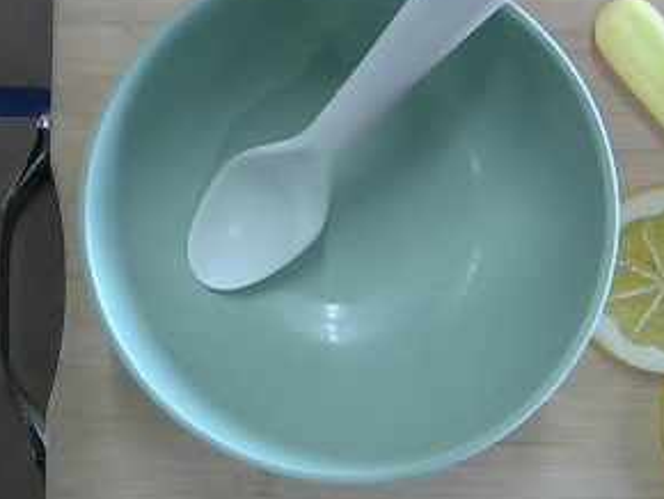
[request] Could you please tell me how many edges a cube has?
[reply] Twelve edges
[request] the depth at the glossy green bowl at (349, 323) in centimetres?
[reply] 32.1 centimeters.
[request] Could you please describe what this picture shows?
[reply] A pale spoon rests in an otherwise empty green bowl on a wooden surface, with a lemon slice and another yellow object partly visible at the right edge.
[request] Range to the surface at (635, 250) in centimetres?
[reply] 34.8 centimeters.
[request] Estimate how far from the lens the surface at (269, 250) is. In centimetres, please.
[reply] 30.9 centimeters.
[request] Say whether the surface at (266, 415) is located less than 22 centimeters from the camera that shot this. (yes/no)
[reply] No.
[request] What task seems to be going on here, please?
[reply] It may be a food preparation task, such as placing a spoon in a bowl or taking it out.
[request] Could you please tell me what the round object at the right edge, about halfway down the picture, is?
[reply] It looks like a slice of lemon.
